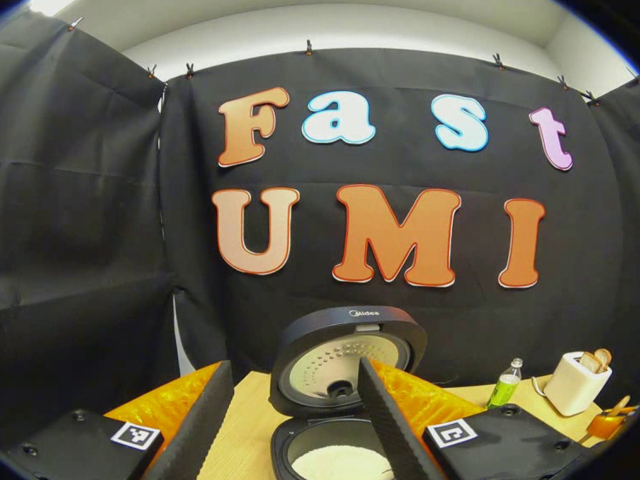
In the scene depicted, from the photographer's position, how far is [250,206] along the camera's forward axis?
867 mm

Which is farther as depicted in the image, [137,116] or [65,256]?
[137,116]

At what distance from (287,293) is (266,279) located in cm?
8.6

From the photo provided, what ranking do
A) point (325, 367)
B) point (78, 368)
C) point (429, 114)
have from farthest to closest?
point (429, 114), point (78, 368), point (325, 367)

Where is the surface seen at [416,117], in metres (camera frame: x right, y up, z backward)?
(0.330, 0.460, -0.780)

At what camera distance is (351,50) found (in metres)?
0.825

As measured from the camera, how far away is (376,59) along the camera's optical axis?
2.651 feet

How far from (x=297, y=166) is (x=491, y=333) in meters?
0.890

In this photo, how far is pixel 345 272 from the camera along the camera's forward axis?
802 millimetres

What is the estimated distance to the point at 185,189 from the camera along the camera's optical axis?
92.9 centimetres

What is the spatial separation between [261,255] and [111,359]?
65.5 cm

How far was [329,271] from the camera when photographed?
2.676 feet

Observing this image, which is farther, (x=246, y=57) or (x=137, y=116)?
(x=246, y=57)

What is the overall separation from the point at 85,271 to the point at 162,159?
0.607 meters

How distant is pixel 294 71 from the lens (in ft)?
2.800

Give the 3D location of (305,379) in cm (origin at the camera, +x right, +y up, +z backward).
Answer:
(-1.6, -23.8, -36.1)

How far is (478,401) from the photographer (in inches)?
23.10

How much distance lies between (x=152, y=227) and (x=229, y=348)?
63.9cm

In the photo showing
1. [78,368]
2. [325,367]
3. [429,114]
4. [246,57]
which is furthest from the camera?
[246,57]

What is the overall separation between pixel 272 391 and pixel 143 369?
75.5 centimetres

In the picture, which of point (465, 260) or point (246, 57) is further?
point (246, 57)

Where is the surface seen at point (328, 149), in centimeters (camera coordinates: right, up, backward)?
(3.1, 32.7, -82.2)

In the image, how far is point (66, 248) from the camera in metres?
0.497
